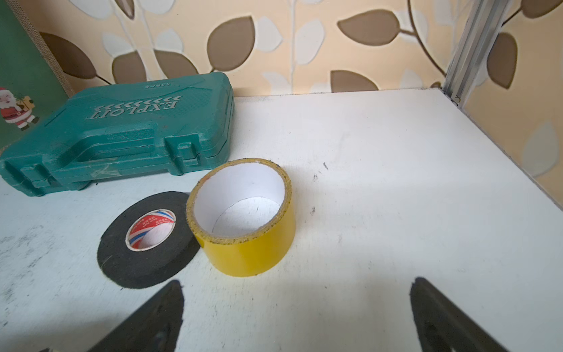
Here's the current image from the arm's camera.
distance from camera to the spot at pixel column 511, row 4?
Measured from the camera, the spot at pixel column 511, row 4 is 28.5 centimetres away.
What's the depth to the spot at pixel column 552, row 298?
The spot at pixel column 552, row 298 lies at roughly 16.8 centimetres from the camera.
If you stretched a string from the spot at pixel column 134, row 285 straight to the spot at pixel column 552, row 298, how long would it be?
A string stretched from the spot at pixel column 134, row 285 to the spot at pixel column 552, row 298 would measure 33.7 centimetres.
Would you say the spot at pixel column 247, row 28 or the spot at pixel column 441, row 306 is farther from the camera?
Of the two, the spot at pixel column 247, row 28 and the spot at pixel column 441, row 306, the farther is the spot at pixel column 247, row 28.
